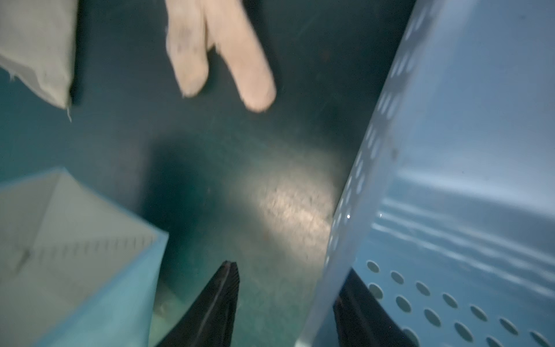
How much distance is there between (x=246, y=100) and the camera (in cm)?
13.7

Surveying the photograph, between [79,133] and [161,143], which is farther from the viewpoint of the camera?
[79,133]

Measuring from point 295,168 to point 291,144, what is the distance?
0.056 ft

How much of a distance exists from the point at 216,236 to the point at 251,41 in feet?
0.521

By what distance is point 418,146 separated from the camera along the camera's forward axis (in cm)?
11.2

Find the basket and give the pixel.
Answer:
(375, 135)

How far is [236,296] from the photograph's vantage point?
3.57 inches

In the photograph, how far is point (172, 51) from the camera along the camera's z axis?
139mm

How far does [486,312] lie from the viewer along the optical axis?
102mm

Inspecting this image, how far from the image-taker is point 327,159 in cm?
13.5

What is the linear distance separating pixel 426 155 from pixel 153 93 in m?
0.204

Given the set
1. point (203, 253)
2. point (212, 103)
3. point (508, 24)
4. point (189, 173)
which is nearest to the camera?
point (508, 24)

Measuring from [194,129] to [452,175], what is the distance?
179 millimetres

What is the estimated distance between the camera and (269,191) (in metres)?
0.157

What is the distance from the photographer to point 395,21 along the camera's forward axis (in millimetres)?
103

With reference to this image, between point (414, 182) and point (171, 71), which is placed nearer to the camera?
point (414, 182)

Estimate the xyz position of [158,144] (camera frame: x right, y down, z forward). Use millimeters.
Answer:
(-109, -15, 178)

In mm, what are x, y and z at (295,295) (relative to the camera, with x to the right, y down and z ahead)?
(17, 114, 179)
